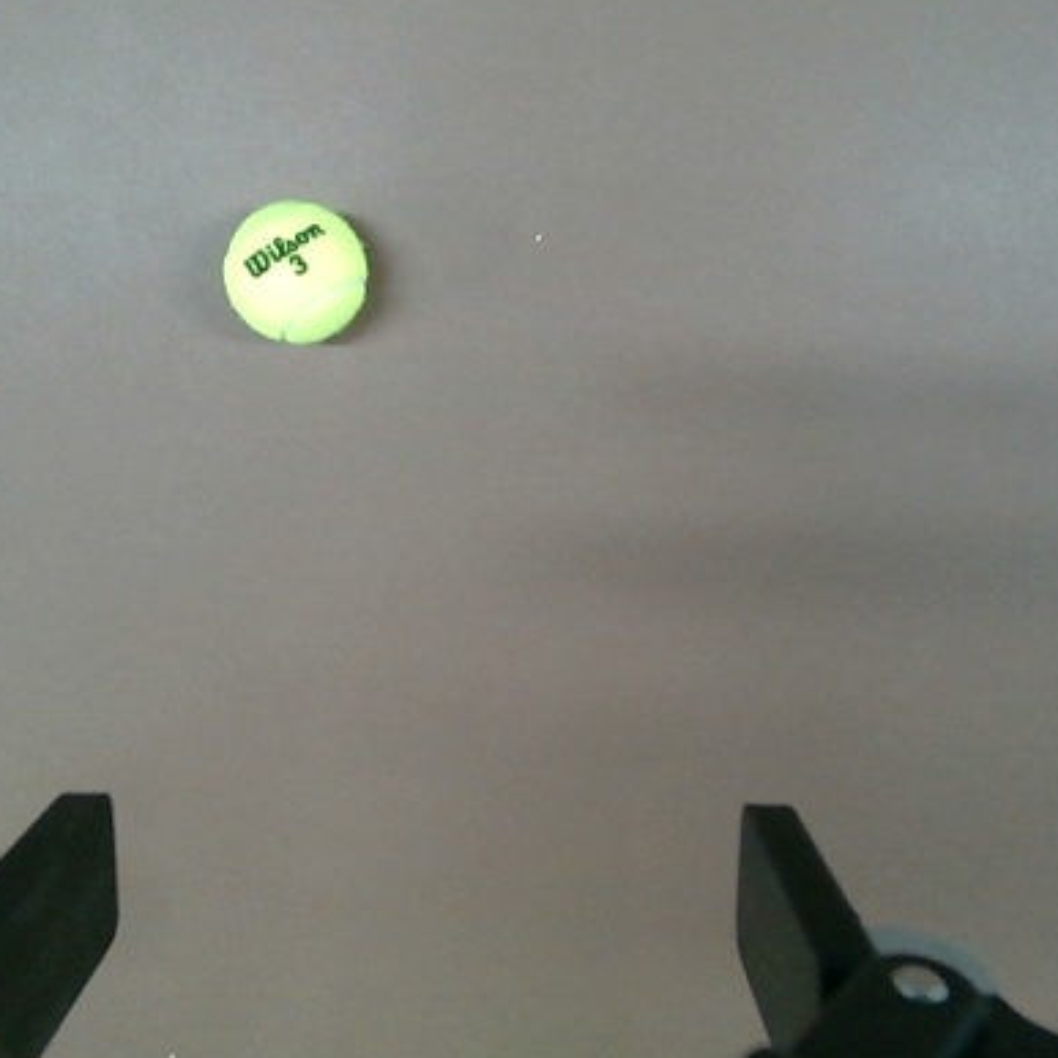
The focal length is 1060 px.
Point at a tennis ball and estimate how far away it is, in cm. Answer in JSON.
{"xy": [296, 261], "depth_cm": 49.3}
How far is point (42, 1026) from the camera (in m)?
0.127
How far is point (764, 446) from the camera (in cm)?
57.4
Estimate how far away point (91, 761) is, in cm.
60.1
